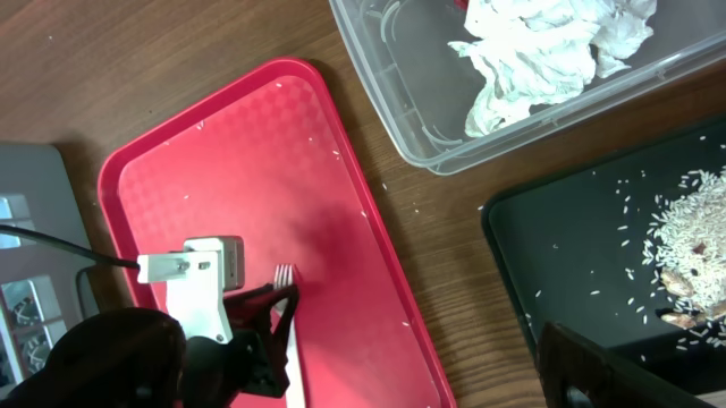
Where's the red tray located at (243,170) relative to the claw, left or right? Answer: The red tray located at (243,170)? left.
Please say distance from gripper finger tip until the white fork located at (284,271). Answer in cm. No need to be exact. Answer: About 29 cm.
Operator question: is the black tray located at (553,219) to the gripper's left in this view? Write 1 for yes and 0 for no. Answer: 0
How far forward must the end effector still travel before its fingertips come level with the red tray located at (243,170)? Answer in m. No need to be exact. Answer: Around 0.30 m to go.
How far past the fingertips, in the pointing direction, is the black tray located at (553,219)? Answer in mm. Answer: About 214 mm along the axis.
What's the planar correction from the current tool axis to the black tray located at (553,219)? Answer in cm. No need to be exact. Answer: Go 17 cm right and 7 cm down.
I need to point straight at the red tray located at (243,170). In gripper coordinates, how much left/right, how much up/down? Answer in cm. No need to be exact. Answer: Shift 13 cm left and 6 cm down.
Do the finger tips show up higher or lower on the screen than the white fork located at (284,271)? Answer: In the photo, the finger tips appear lower than the white fork located at (284,271).
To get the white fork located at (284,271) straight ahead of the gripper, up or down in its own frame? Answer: Move down.
